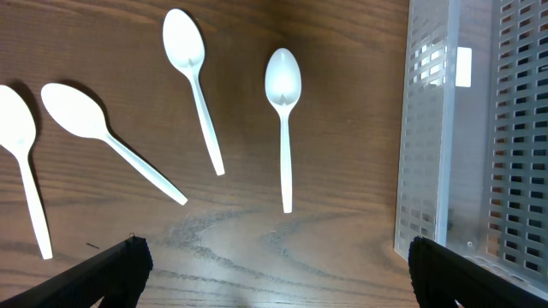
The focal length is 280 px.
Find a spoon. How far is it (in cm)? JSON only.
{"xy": [282, 78], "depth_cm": 28.5}
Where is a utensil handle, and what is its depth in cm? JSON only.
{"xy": [149, 172], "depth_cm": 28.1}
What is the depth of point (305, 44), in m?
0.301
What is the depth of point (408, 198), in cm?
28.7
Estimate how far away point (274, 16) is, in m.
0.297
